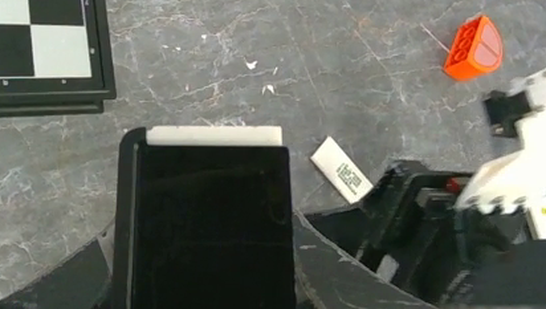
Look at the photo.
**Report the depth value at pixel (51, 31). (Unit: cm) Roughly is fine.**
35 centimetres

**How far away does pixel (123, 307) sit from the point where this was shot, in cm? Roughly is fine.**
8 centimetres

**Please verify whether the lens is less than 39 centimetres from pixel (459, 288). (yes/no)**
Yes

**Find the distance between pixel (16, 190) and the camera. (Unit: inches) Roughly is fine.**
14 inches

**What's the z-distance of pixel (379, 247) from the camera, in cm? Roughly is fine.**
33 centimetres

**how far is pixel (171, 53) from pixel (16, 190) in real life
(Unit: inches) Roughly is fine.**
6 inches

